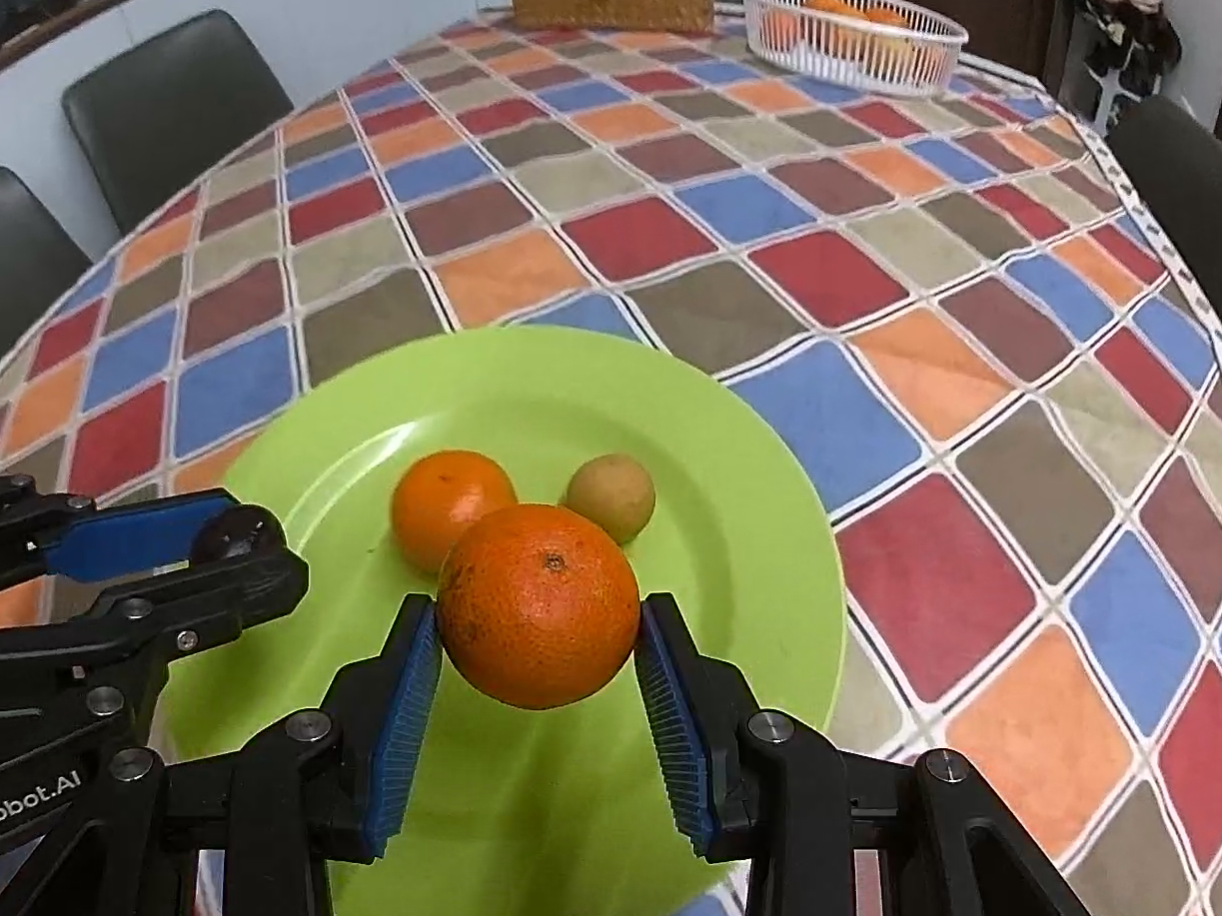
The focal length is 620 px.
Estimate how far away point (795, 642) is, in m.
0.154
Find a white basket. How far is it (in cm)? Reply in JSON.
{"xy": [908, 59], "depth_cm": 44.0}
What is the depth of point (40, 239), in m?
0.575
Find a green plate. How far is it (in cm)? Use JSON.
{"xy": [537, 839], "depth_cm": 13.5}
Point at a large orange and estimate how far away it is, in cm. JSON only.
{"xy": [537, 609], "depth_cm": 10.6}
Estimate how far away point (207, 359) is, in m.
0.296
